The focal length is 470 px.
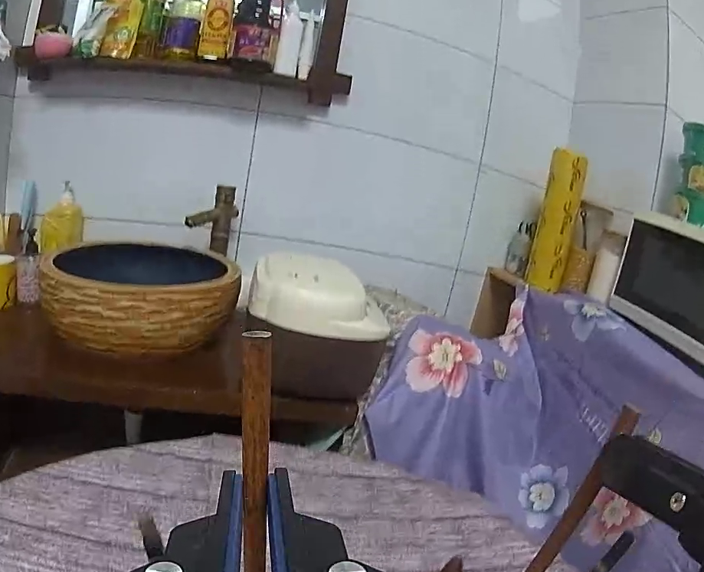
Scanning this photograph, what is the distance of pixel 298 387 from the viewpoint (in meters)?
0.731

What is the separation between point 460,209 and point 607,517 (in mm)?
847

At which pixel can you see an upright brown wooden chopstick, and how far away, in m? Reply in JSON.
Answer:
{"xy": [255, 400], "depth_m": 0.111}

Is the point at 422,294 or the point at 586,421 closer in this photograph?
the point at 586,421

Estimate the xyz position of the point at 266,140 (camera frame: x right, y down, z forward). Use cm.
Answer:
(-18.8, -35.0, 107.1)

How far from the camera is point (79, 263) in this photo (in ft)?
2.727

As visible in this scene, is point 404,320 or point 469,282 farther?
point 469,282

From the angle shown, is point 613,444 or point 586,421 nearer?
point 613,444

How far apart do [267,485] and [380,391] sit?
27.79 inches

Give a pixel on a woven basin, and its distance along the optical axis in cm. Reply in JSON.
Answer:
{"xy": [142, 301], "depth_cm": 66.2}

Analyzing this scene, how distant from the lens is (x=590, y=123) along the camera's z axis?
120.8cm

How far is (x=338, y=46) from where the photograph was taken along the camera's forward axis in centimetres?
102.9

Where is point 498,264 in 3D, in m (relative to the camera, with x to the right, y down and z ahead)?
(0.432, -0.073, 1.343)

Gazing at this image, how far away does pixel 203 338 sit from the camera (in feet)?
2.565

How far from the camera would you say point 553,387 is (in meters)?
0.977

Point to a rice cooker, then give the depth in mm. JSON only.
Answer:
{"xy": [314, 308], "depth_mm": 687}

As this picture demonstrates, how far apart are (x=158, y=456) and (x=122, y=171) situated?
2.454ft

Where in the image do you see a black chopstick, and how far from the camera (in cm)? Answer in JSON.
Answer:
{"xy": [610, 558], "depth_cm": 16.7}

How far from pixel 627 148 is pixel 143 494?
1.313 m

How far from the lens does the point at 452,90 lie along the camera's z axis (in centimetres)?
116.5

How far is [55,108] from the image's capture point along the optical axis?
895mm
